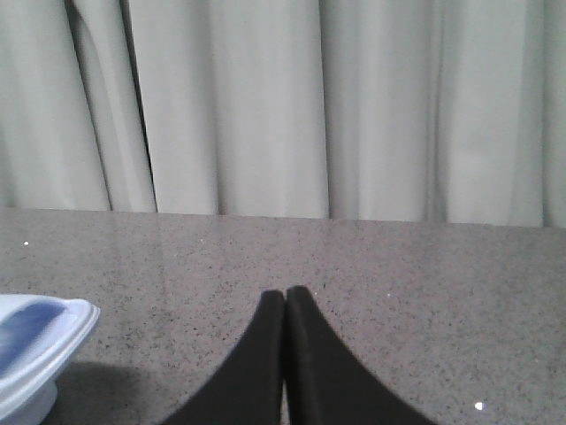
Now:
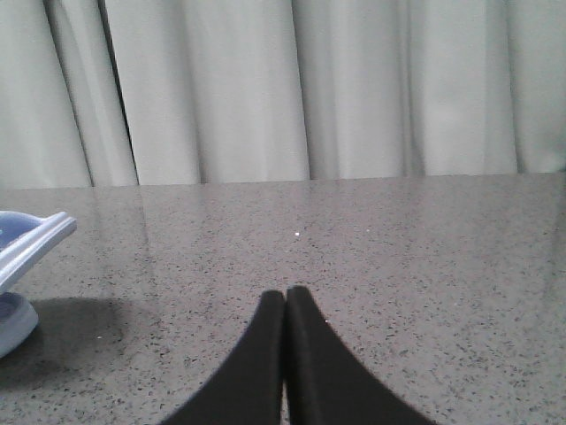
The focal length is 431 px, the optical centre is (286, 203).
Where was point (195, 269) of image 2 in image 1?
[213, 334]
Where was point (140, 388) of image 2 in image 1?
out of view
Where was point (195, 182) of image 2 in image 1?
[214, 213]
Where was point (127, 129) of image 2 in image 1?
[149, 157]
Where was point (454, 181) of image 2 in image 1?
[477, 233]
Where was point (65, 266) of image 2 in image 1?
hidden
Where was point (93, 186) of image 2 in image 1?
[111, 210]
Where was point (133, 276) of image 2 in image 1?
[151, 338]
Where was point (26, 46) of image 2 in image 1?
[51, 70]
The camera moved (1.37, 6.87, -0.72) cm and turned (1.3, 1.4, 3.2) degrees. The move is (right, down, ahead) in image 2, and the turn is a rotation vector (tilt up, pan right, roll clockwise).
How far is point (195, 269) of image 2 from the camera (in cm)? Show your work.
Same point in image 1: (213, 334)
Lens distortion: small
Corrected for the turn = (213, 334) rotated by (-1.3, -1.4, -3.2) degrees = (209, 350)
Shift in y = 350 - 269 = 81 px
Pixels from centre = 350 - 203 = 147 px
Depth = (focal length × move down - pixels from centre × move ahead) / shift = (431 × 6.87 - 147 × (-0.72)) / 81 = (2960.97 - (-105.84)) / 81 = 3066.81 / 81 = 37.9 cm
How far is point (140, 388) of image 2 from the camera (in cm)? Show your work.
Same point in image 1: out of view, so can't triangulate
Depth ≈ 24.8 cm
